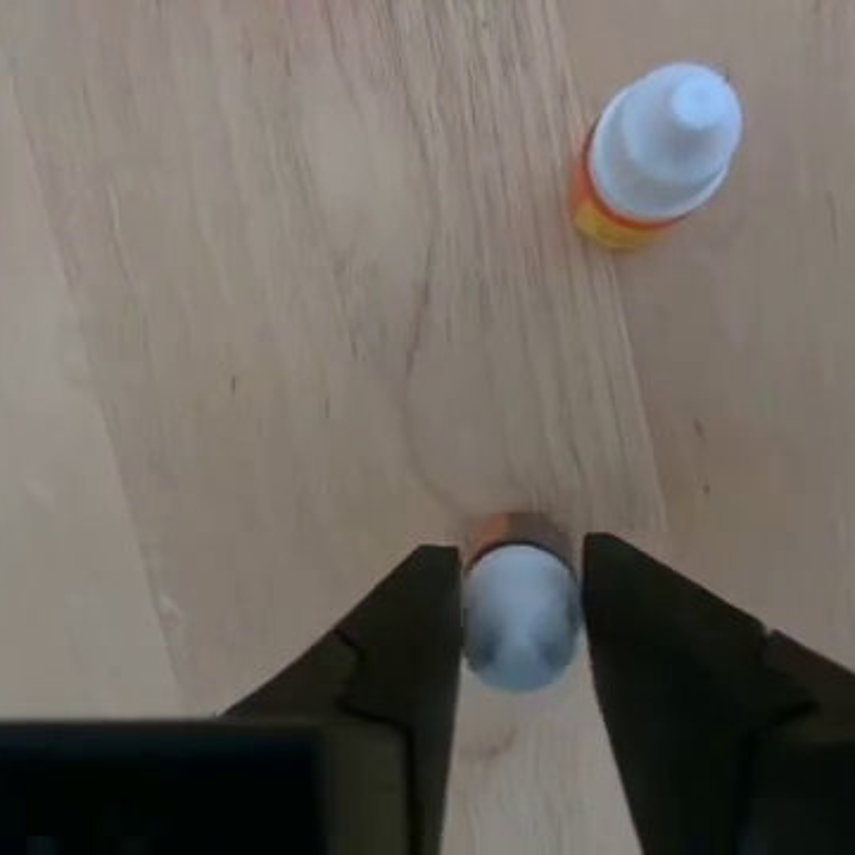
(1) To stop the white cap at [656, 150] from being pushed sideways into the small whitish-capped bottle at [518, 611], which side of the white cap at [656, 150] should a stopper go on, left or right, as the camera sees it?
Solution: left
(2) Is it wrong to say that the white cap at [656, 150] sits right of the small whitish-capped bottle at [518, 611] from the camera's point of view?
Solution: no
